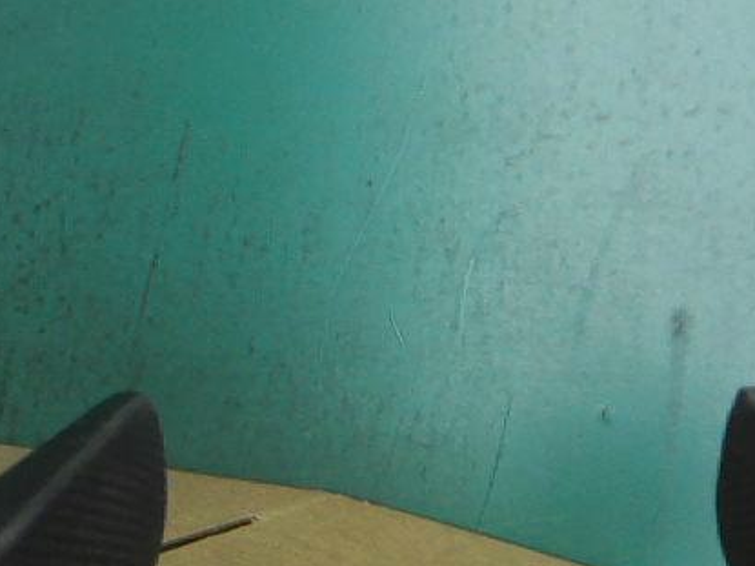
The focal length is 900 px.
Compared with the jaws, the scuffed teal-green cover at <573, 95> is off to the right.
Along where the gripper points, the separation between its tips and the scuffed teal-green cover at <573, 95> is 21 cm.
